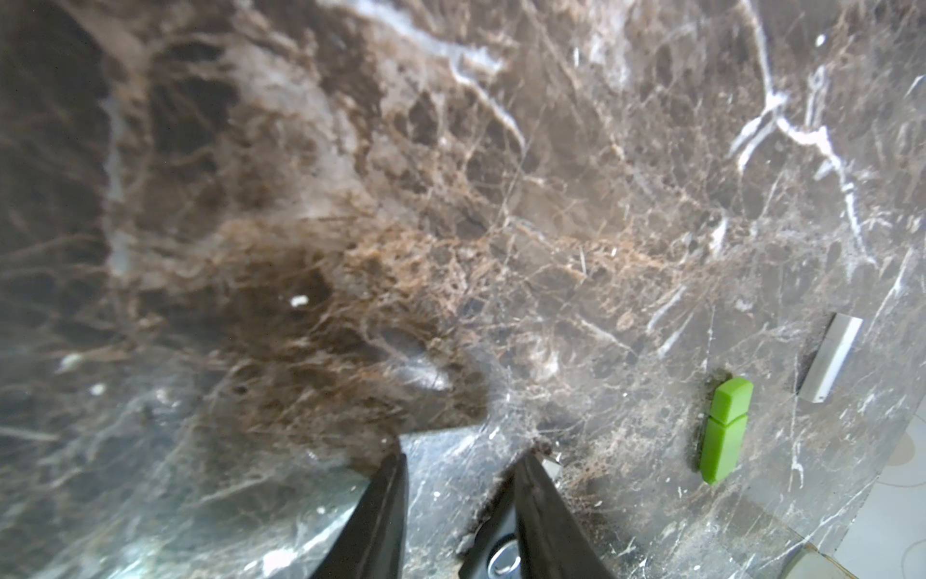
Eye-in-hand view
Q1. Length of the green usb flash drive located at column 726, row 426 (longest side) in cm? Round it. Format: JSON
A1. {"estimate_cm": 6}

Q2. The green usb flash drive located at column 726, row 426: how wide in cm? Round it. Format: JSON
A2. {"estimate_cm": 2}

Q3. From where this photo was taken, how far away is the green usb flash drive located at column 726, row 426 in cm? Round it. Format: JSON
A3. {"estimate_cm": 16}

